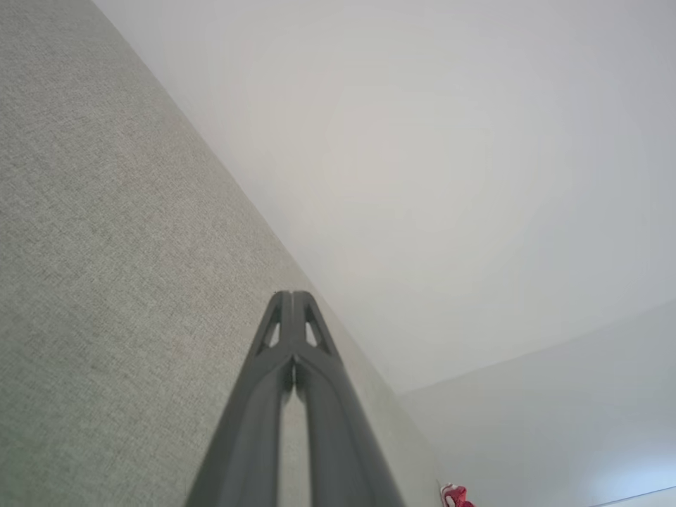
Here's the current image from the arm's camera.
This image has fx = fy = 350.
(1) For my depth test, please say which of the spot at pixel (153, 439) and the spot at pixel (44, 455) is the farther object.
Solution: spot at pixel (153, 439)
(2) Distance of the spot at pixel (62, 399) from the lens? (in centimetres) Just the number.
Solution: 14.0
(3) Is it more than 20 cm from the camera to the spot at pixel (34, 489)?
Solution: no
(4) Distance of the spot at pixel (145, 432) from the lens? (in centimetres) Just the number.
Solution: 16.6
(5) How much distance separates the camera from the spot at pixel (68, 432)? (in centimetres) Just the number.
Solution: 13.8
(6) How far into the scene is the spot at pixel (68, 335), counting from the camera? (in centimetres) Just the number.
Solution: 15.2
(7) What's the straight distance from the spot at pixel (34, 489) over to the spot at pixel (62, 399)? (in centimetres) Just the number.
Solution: 3.5
